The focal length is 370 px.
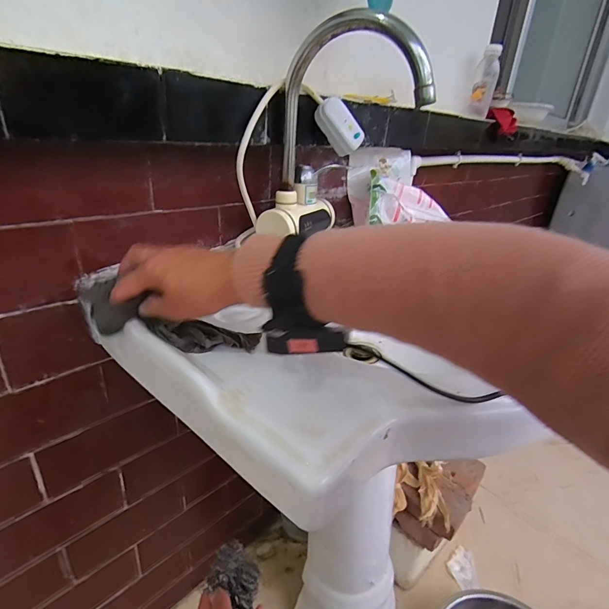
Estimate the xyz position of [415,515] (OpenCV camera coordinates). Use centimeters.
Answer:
(24.6, 46.5, 82.7)

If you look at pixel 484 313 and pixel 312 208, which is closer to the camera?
pixel 484 313

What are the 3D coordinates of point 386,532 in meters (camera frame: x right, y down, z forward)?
(0.166, 0.463, 0.759)

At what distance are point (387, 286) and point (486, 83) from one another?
0.99m

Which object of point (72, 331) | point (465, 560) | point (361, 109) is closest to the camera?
point (72, 331)

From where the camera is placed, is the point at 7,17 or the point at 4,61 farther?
the point at 7,17

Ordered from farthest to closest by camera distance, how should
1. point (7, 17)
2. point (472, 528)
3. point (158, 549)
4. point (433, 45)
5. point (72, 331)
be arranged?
point (433, 45) > point (472, 528) > point (158, 549) > point (72, 331) > point (7, 17)

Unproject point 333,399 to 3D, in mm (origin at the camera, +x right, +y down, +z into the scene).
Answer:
(24, 77, 304)

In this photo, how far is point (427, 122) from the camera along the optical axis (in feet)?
2.59

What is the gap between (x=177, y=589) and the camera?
82.4cm

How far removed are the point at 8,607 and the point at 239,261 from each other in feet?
2.15

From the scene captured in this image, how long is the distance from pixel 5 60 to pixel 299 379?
369mm

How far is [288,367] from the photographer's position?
34.6cm

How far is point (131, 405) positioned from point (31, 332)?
181 millimetres

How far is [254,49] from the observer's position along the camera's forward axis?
0.55 meters

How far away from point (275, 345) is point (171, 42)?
416mm

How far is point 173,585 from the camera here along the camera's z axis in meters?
0.81

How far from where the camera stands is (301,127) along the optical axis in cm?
57.7

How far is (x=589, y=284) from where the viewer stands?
174mm

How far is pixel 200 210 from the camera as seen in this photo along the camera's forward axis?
548 millimetres

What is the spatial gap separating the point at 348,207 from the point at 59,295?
0.55 meters

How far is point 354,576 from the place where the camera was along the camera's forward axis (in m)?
0.72

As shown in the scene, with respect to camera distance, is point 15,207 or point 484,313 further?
point 15,207
